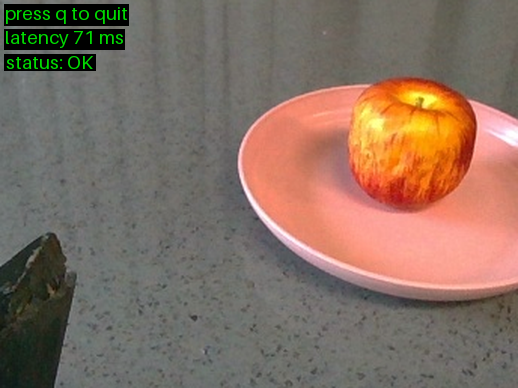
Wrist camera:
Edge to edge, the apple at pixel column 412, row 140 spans 2.6 in.
